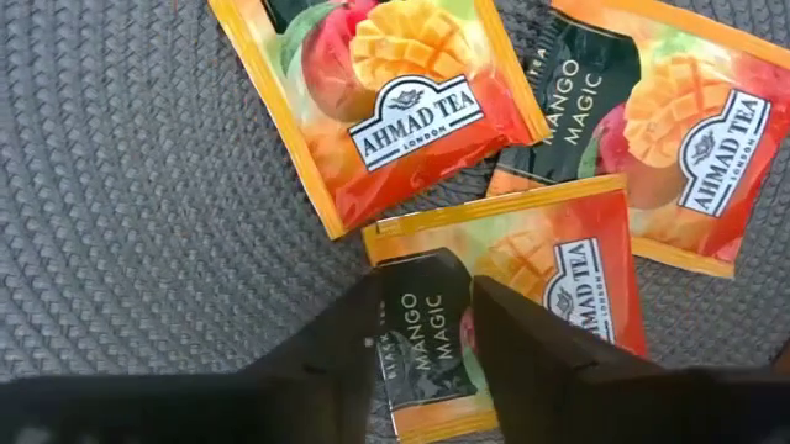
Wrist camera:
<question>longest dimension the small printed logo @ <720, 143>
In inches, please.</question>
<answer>1.4 inches</answer>
